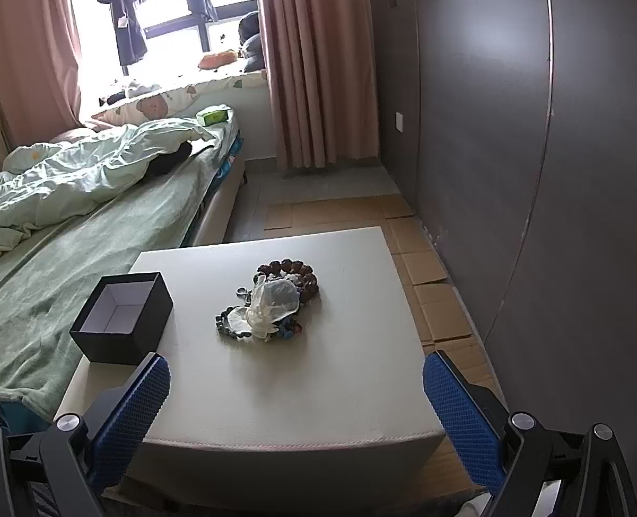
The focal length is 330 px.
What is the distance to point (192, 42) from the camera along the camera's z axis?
2.205 meters

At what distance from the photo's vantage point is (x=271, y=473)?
0.296m

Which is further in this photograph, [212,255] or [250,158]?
[250,158]

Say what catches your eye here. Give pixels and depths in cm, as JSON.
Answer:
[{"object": "pale table", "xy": [273, 402], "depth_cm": 30.5}, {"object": "dark wall panel", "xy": [559, 190], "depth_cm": 47.9}, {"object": "crumpled white pouch", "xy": [273, 301], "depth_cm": 38.2}]

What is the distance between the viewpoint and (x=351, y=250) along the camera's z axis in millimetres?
507

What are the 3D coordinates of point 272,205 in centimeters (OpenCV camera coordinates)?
(-23.1, -27.4, 164.7)

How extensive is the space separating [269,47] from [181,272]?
1487 millimetres

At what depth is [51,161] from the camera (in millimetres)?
1034

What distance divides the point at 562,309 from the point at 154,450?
0.691 m

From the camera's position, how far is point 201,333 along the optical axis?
15.36 inches

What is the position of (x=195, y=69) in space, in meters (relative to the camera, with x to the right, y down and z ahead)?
(-0.936, -1.506, 2.129)

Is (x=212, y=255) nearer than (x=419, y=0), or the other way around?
(x=212, y=255)

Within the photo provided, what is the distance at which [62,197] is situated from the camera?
0.726 m

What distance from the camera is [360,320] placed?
390mm

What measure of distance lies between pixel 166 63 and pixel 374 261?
9.312ft

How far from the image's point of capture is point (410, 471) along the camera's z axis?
32.1 cm

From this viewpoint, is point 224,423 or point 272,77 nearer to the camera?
point 224,423

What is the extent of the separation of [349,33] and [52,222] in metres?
1.625
